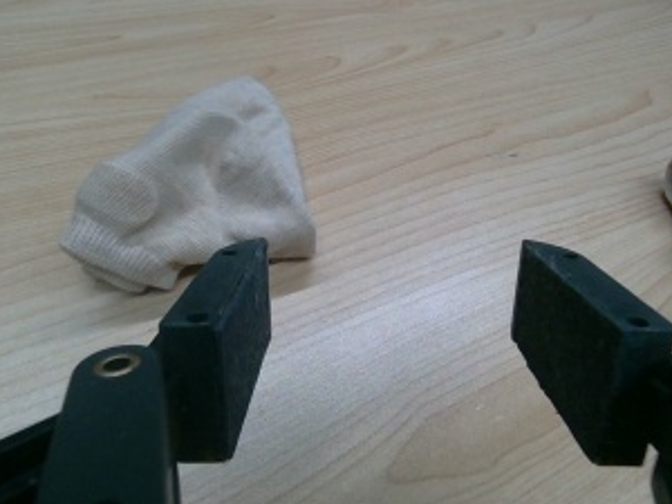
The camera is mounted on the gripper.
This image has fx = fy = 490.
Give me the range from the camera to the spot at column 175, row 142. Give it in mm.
It's about 167mm away.
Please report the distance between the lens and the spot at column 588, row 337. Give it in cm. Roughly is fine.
I'd say 8cm.
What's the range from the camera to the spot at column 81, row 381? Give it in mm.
I'd say 61mm.
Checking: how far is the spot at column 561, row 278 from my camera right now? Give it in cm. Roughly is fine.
It's about 8cm away.
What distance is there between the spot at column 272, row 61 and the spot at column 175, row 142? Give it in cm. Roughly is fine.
~14cm
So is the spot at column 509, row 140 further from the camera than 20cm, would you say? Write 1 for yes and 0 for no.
1
